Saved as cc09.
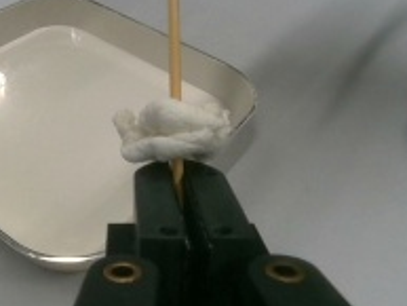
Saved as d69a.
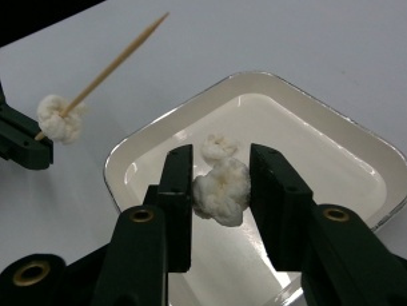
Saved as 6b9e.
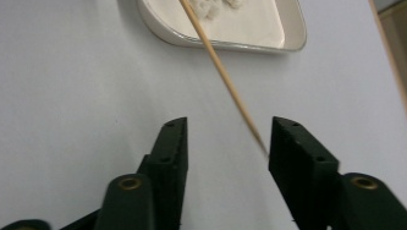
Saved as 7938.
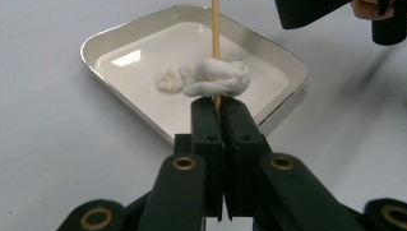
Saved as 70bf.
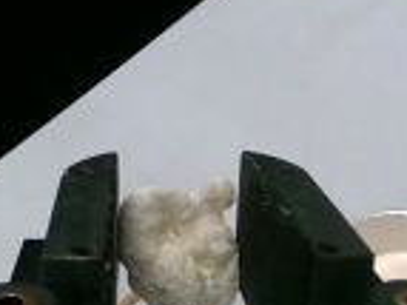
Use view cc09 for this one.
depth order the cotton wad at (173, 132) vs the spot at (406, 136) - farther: The spot at (406, 136)
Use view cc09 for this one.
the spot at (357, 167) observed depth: 24.0 cm
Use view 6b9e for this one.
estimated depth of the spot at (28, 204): 10.1 cm
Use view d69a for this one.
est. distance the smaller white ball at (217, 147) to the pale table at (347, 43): 16.7 cm
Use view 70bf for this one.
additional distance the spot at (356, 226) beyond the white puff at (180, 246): 17.8 cm
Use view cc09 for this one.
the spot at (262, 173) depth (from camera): 22.3 cm
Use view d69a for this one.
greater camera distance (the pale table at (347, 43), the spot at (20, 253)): The pale table at (347, 43)
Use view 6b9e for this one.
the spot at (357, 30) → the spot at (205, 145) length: 30.0 cm
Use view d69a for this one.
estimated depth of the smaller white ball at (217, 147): 19.9 cm
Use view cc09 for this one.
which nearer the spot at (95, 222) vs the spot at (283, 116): The spot at (95, 222)
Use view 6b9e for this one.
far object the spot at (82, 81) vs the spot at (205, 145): The spot at (205, 145)
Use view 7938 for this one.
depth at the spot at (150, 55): 24.5 cm
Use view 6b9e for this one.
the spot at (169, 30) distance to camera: 14.2 cm
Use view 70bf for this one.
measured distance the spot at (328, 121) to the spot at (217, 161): 6.9 cm
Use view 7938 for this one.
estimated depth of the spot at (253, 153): 7.6 cm
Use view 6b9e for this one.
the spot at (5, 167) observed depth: 10.1 cm
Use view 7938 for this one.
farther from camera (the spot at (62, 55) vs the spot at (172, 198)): The spot at (62, 55)
